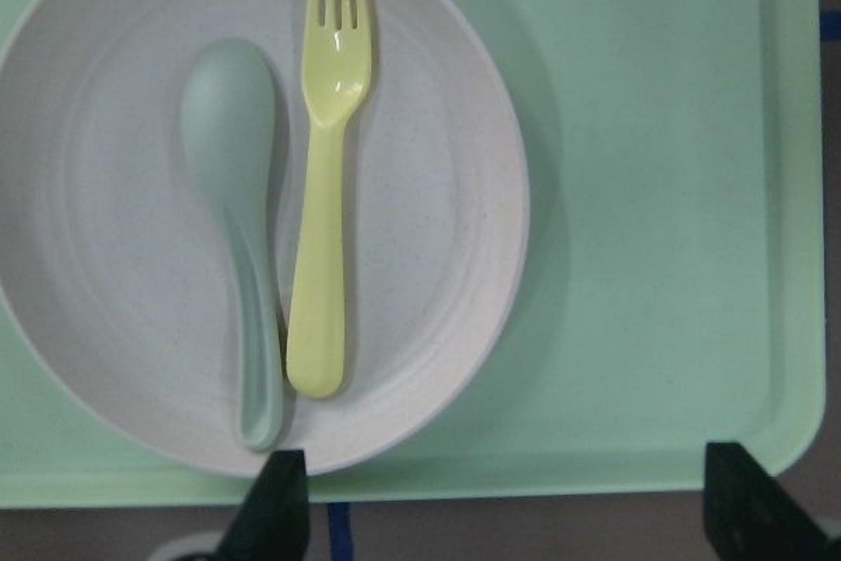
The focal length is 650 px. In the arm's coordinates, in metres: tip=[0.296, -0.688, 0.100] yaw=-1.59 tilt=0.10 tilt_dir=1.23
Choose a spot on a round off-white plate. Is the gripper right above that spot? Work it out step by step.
Round off-white plate: pixel (117, 280)
Going straight down, the gripper lands at: (508, 359)
Gap right in the image ≈ -0.151 m
Gap up in the image ≈ 0.033 m
Image right, in the arm's axes = (cos(yaw), sin(yaw)) = (cos(-1.59), sin(-1.59)) = (-0.019, -1.000)
Image up, in the arm's axes = (-sin(yaw), cos(yaw)) = (1.000, -0.019)
Move = gap right × image right + gap up × image up = -0.151 × (-0.019, -1.000) + 0.033 × (1.000, -0.019) = (0.036, 0.150) m
New position = tip + move = (0.296, -0.688) + (0.036, 0.150) = (0.332, -0.538) m
Distance to move = √(0.036² + 0.150²) = 0.154 m
Lined up (within 0.02 m)? 0.154 ≥ 0.02, so no
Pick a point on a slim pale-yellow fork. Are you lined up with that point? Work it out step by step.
Slim pale-yellow fork: pixel (335, 68)
Going straight down, the gripper lands at: (508, 359)
Gap right in the image ≈ -0.058 m
Gap up in the image ≈ 0.110 m
Image right, in the arm's axes = (cos(yaw), sin(yaw)) = (cos(-1.59), sin(-1.59)) = (-0.019, -1.000)
Image up, in the arm's axes = (-sin(yaw), cos(yaw)) = (1.000, -0.019)
Move = gap right × image right + gap up × image up = -0.058 × (-0.019, -1.000) + 0.110 × (1.000, -0.019) = (0.111, 0.056) m
New position = tip + move = (0.296, -0.688) + (0.111, 0.056) = (0.407, -0.632) m
Distance to move = √(0.111² + 0.056²) = 0.124 m
Lined up (within 0.02 m)? 0.124 ≥ 0.02, so no
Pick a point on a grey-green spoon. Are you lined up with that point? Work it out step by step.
Grey-green spoon: pixel (229, 89)
Going straight down, the gripper lands at: (508, 359)
Gap right in the image ≈ -0.095 m
Gap up in the image ≈ 0.103 m
Image right, in the arm's axes = (cos(yaw), sin(yaw)) = (cos(-1.59), sin(-1.59)) = (-0.019, -1.000)
Image up, in the arm's axes = (-sin(yaw), cos(yaw)) = (1.000, -0.019)
Move = gap right × image right + gap up × image up = -0.095 × (-0.019, -1.000) + 0.103 × (1.000, -0.019) = (0.105, 0.093) m
New position = tip + move = (0.296, -0.688) + (0.105, 0.093) = (0.401, -0.595) m
Distance to move = √(0.105² + 0.093²) = 0.140 m
Lined up (within 0.02 m)? 0.140 ≥ 0.02, so no
